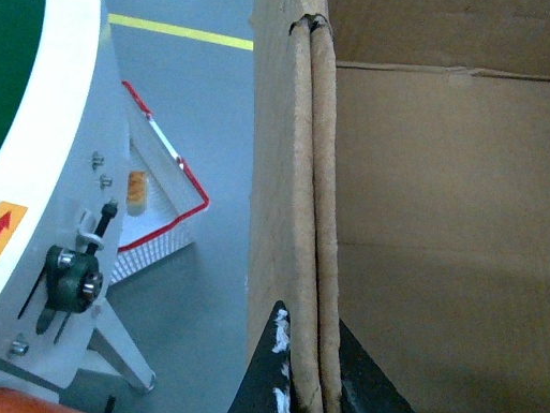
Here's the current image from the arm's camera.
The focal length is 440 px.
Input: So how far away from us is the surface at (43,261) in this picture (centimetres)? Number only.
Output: 38.5
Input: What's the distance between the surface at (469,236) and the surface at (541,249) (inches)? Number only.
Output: 1.9
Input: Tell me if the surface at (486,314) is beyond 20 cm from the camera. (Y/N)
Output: Y
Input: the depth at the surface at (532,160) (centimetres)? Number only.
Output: 31.3
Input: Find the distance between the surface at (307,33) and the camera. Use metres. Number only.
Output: 0.089
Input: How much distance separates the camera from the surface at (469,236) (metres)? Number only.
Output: 0.284
